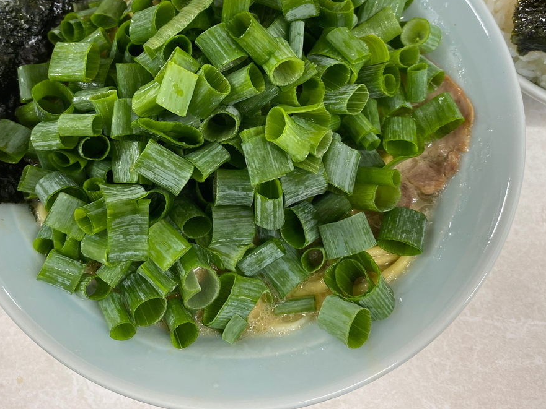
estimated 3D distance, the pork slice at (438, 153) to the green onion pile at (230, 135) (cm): 8.7
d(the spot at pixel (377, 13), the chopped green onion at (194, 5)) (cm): 7.3
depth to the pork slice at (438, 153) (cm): 23.9
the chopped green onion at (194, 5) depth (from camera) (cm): 21.7
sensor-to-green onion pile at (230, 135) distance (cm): 21.0
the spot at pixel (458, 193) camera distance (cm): 23.1
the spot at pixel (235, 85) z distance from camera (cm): 20.8
